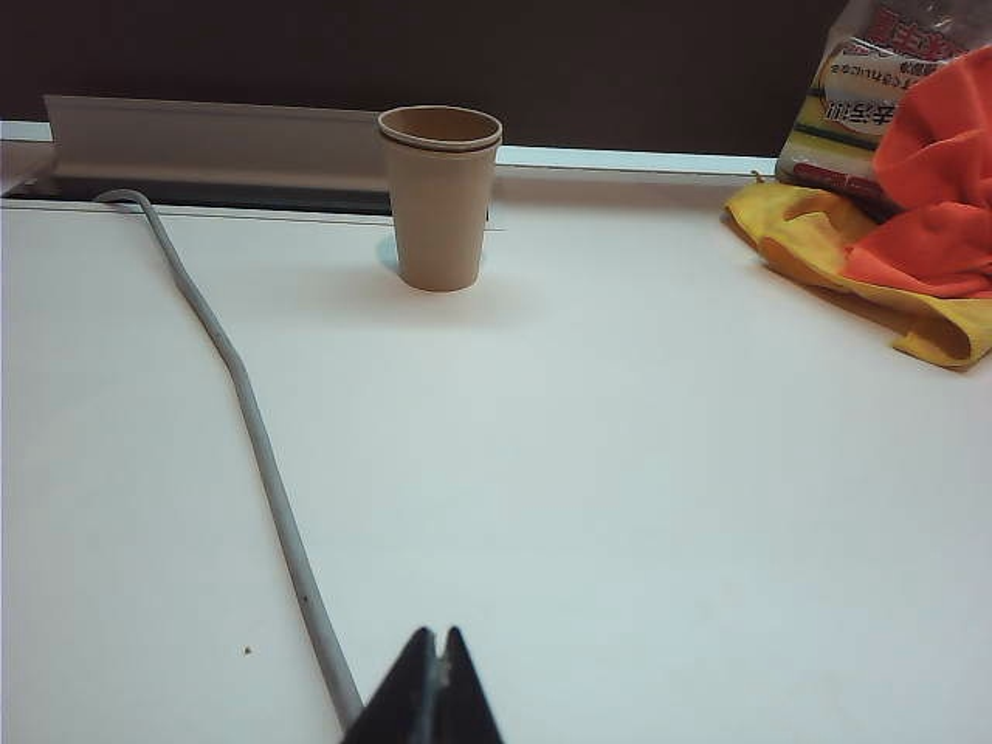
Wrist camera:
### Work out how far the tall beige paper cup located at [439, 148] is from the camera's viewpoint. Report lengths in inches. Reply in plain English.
Looking through the camera, the tall beige paper cup located at [439, 148] is about 15.7 in away.

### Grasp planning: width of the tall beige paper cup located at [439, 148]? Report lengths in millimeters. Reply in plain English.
The width across the tall beige paper cup located at [439, 148] works out to 60 mm.

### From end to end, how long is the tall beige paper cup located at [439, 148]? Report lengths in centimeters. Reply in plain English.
At full length, the tall beige paper cup located at [439, 148] measures close to 11.6 cm.

